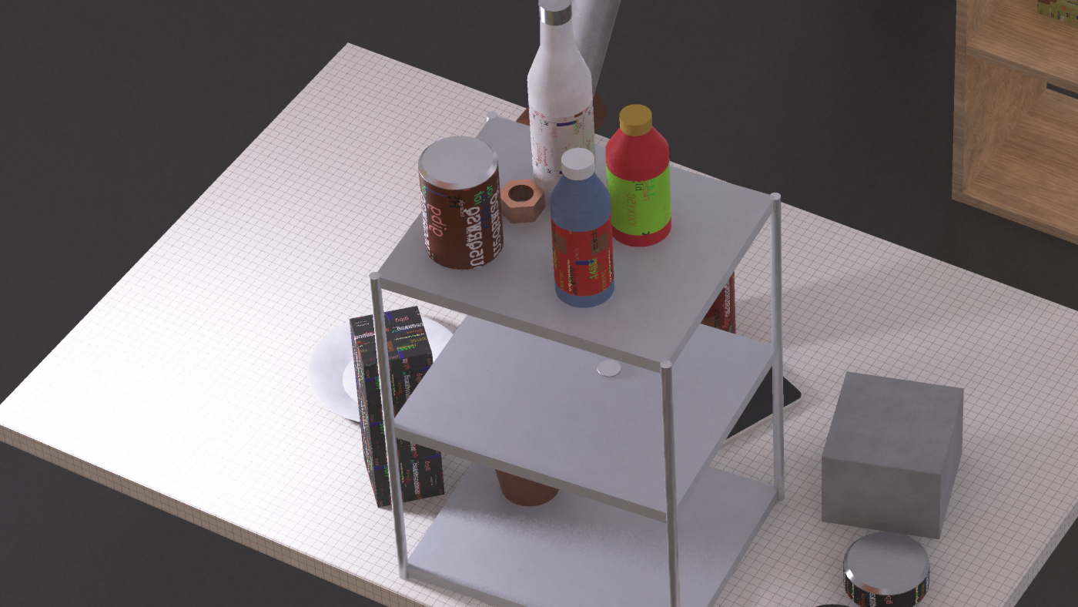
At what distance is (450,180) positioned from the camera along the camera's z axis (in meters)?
4.07

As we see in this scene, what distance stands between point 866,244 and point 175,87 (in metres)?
1.72

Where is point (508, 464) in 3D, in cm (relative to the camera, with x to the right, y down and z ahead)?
(-2.9, 15.4, 423.9)

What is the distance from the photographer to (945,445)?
4394 mm

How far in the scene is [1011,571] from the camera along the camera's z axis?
4.39 meters

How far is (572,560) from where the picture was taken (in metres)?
4.41

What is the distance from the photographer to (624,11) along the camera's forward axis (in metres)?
6.29

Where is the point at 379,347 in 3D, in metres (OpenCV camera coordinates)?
(-0.151, 0.042, 4.203)

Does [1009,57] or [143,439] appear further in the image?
[1009,57]

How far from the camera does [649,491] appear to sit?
420.2cm

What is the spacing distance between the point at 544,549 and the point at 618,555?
0.07 meters

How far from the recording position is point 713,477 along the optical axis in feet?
14.72

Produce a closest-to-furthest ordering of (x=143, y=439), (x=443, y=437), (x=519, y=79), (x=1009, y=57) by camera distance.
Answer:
(x=443, y=437) → (x=143, y=439) → (x=1009, y=57) → (x=519, y=79)

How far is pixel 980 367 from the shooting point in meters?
4.61

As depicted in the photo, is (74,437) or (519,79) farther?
(519,79)

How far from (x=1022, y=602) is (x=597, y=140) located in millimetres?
937

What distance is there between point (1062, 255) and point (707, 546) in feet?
5.21

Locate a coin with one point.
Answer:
[609, 368]
